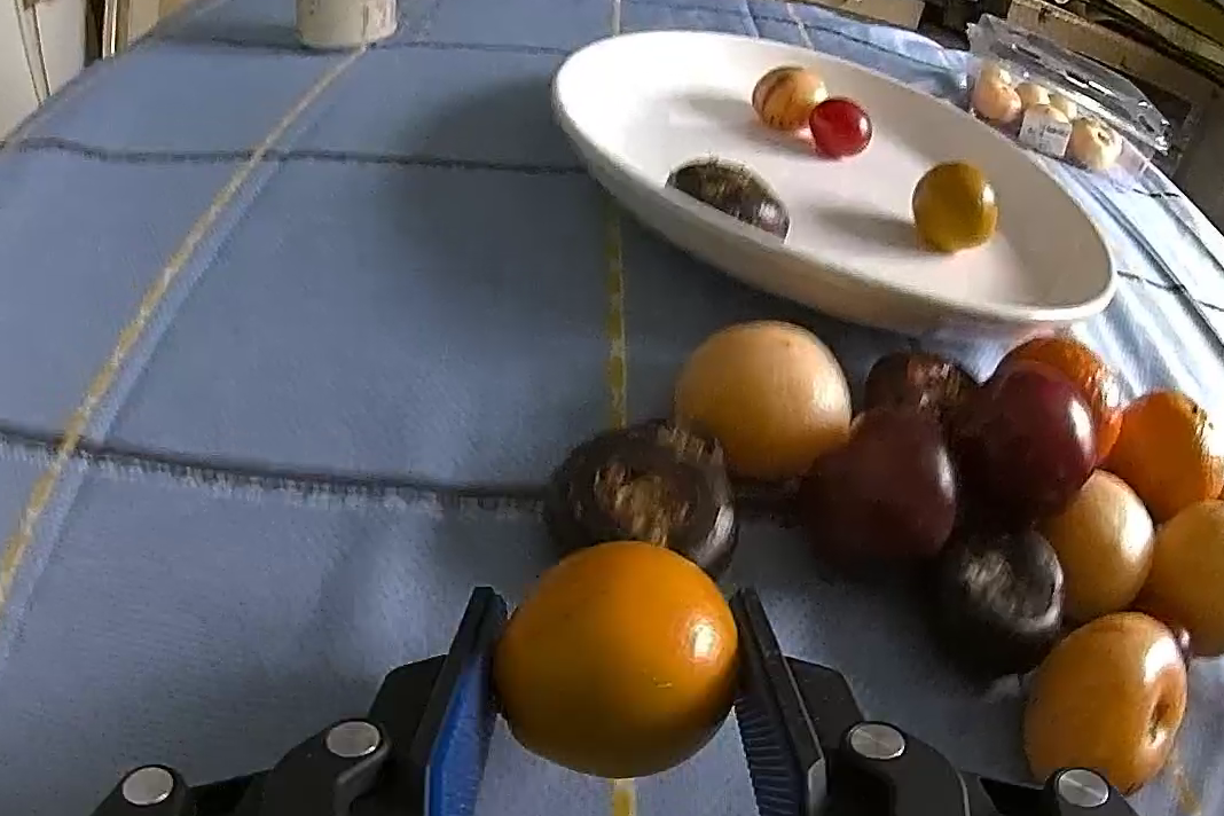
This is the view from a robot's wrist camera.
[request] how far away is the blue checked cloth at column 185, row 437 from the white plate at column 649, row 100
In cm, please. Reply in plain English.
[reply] Around 25.4cm, point to point.
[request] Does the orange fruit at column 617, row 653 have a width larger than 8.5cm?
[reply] No.
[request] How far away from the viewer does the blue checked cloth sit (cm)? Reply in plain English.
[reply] 16.3cm from the camera.
